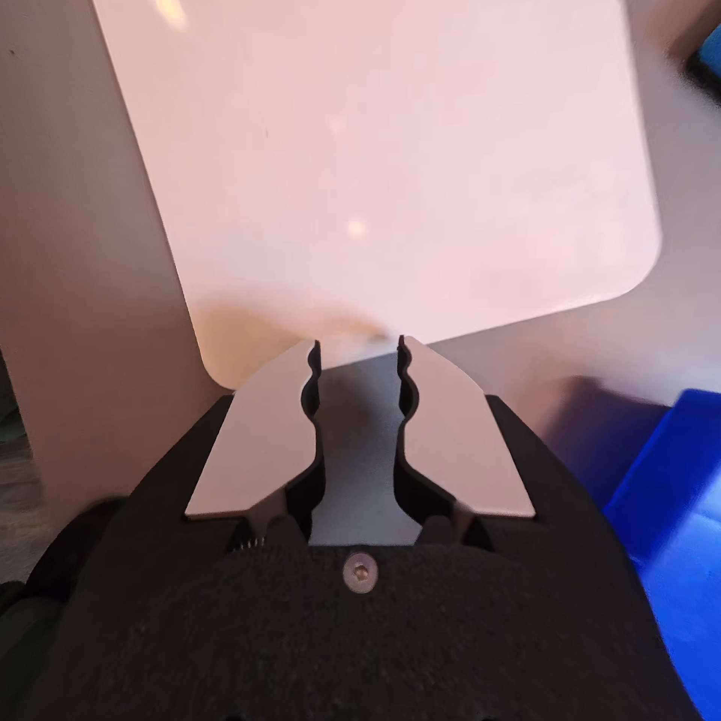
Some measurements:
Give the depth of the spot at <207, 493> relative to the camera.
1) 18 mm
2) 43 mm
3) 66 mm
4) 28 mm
3) 66 mm
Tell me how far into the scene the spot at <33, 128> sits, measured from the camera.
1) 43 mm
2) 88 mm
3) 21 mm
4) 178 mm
4) 178 mm
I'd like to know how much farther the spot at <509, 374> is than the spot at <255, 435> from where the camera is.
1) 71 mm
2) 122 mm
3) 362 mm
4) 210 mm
1) 71 mm
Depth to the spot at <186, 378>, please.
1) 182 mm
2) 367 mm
1) 182 mm
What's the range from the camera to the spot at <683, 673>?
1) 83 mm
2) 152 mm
2) 152 mm
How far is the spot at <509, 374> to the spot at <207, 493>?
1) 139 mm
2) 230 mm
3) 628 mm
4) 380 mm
1) 139 mm
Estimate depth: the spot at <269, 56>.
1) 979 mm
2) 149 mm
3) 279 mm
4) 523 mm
2) 149 mm
